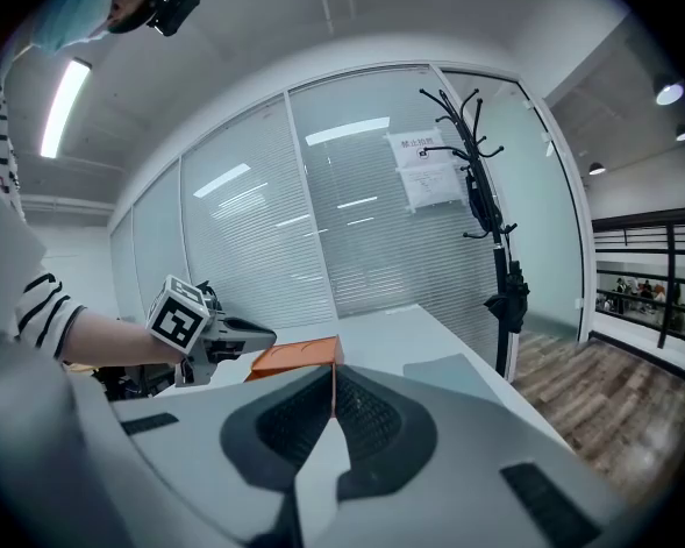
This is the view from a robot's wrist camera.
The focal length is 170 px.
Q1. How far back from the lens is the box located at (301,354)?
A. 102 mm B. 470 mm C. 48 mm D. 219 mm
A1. B

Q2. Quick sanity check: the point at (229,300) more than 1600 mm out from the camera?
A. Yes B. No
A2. B

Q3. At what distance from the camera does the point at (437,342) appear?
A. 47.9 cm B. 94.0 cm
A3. A

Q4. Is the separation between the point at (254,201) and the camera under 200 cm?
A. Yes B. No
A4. A

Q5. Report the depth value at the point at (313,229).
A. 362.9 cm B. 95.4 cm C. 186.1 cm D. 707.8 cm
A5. B

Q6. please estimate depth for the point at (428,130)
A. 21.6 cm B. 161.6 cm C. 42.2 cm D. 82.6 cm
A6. D

